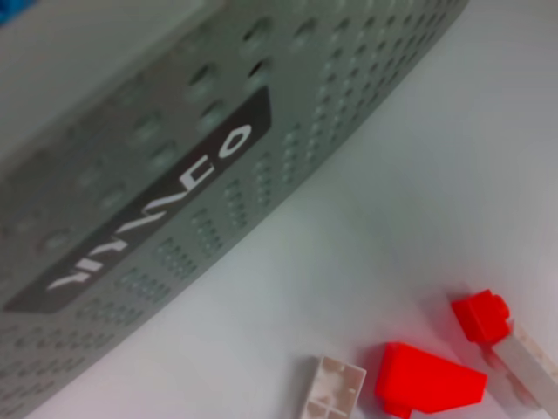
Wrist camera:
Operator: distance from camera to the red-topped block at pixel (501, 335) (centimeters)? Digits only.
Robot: 17.9
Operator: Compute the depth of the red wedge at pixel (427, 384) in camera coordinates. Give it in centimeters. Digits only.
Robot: 17.6
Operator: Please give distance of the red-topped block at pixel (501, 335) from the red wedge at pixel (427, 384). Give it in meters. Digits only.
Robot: 0.030
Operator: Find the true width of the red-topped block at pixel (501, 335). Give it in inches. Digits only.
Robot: 0.7
